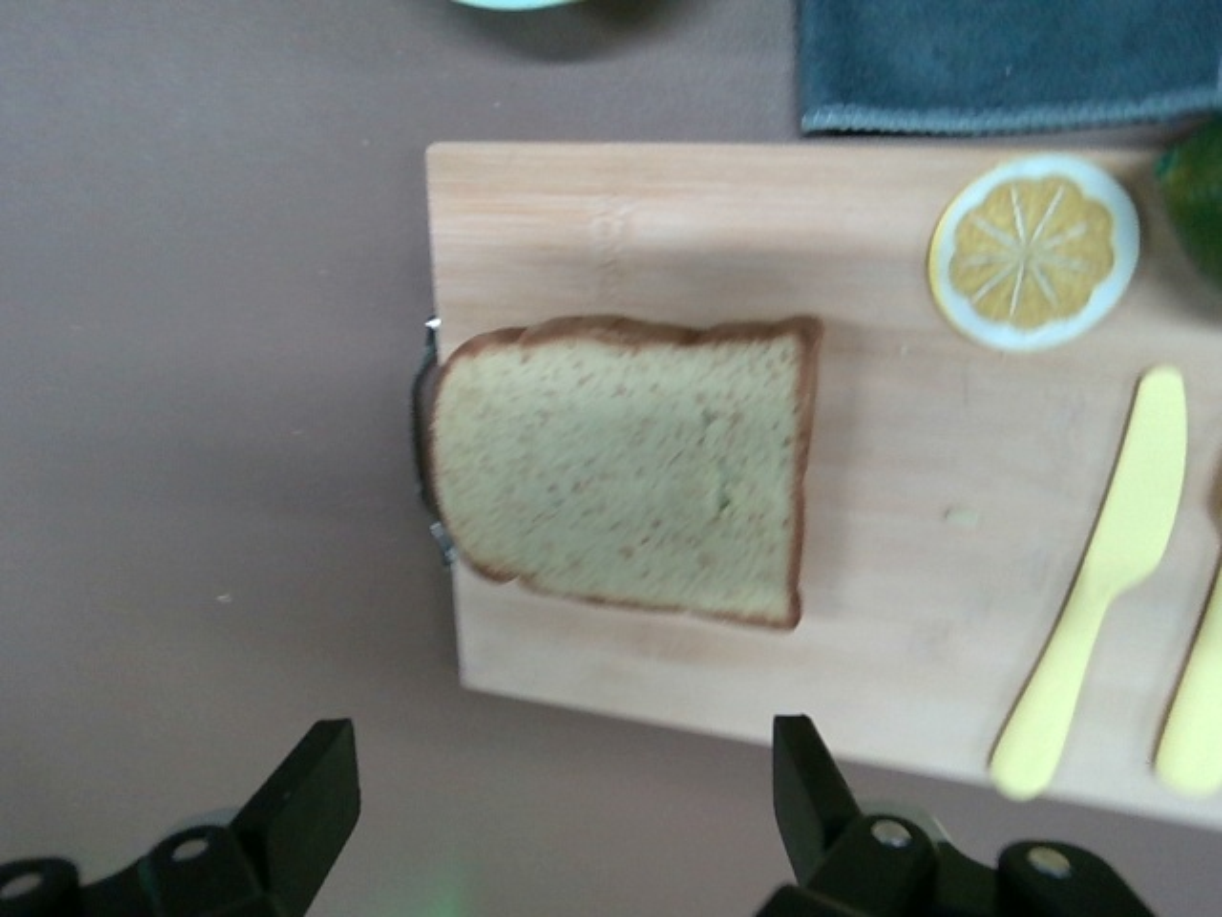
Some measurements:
For a two-finger grasp, how wide is the bread? roughly 142 mm
Taking depth into account, what's the distance between the yellow knife @ (1093, 583) and the bread @ (623, 469)? roughly 170 mm
Now determine: the bread or the lemon slice, which is farther from the camera? the bread
